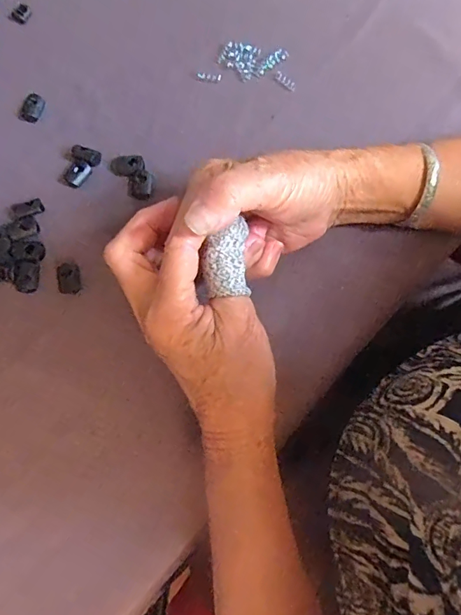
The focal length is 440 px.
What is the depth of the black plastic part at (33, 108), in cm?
34.8
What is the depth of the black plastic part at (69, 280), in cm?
30.8
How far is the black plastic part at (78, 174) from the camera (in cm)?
33.3
